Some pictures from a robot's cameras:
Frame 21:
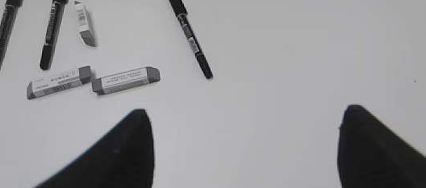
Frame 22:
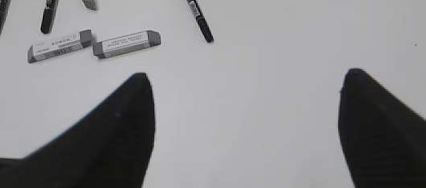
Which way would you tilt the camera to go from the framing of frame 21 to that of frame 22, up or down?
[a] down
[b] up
a
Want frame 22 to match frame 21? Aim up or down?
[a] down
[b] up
b
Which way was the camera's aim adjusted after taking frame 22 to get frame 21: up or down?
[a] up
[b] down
a
